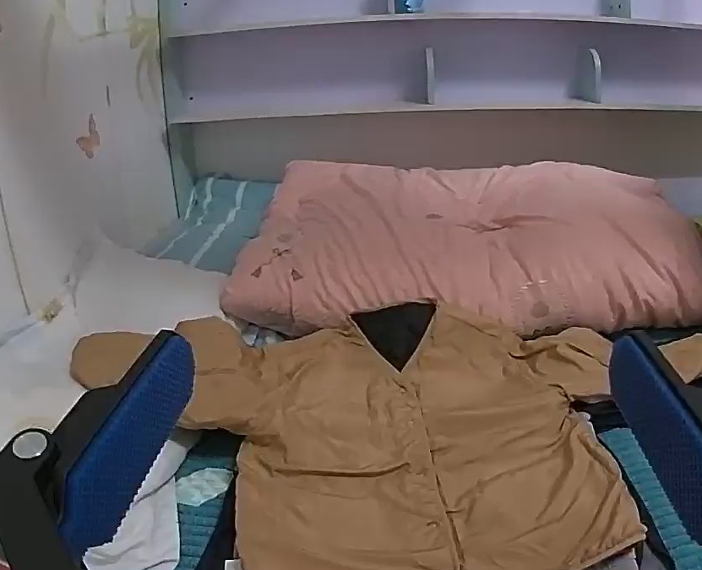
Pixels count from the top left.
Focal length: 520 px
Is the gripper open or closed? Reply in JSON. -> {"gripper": "open"}
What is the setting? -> It looks like a bedroom, with things laid out on a bed below some shelves.
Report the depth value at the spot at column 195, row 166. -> The camera is 151.1 centimeters from the spot at column 195, row 166.
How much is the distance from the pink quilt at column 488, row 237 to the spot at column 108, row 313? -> About 72.6 centimeters, straight-line.
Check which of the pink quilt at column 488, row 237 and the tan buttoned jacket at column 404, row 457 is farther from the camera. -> That would be the pink quilt.
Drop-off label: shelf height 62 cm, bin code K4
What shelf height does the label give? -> The label gives a shelf height of 62 cm.
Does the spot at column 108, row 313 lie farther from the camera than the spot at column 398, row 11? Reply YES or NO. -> NO
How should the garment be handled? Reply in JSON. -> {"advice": "Grip the fabric gently by an edge and lift slowly so it doesn't snag or bunch up."}
